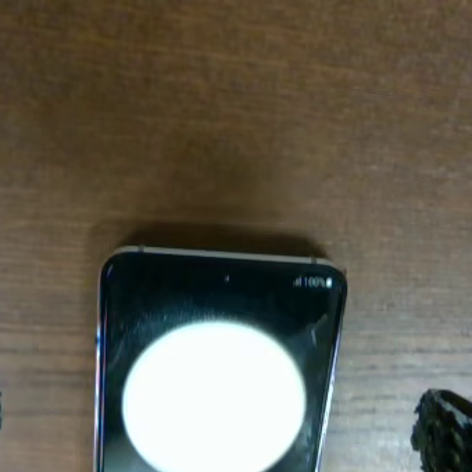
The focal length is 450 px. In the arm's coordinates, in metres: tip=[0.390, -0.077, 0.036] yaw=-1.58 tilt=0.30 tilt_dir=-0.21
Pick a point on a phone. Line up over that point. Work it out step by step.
Phone: at (218, 332)
Spot straight below the gripper: (206, 343)
Offset right in the picture ≈ 0.004 m
Offset up in the picture ≈ 0.003 m
Picture right, in the arm's axes = (cos(yaw), sin(yaw)) = (cos(-1.58), sin(-1.58)) = (-0.009, -1.000)
Picture up, in the arm's axes = (-sin(yaw), cos(yaw)) = (1.000, -0.009)
Move = offset right × picture right + offset up × picture up = 0.004 × (-0.009, -1.000) + 0.003 × (1.000, -0.009) = (0.003, -0.004) m
New position = tip + move = (0.390, -0.077) + (0.003, -0.004) = (0.393, -0.081) m
Distance to move = √(0.003² + (-0.004)²) = 0.005 m
Lined up before the move (within 0.02 m)? 0.005 < 0.02, so yes
